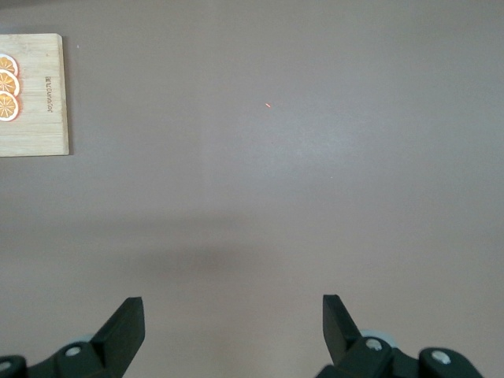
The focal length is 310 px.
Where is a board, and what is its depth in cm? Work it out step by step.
Pixel: (34, 126)
Endpoints: (34, 34), (34, 155)
Apparent span = 155 - 34 = 121 px
Actual span ~ 23.7 cm
Depth = focal length * actual span / apparent span = 310 * 23.7 / 121 = 60.7 cm
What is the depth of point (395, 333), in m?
0.646
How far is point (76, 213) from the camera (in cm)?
63.5
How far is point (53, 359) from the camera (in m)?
0.101
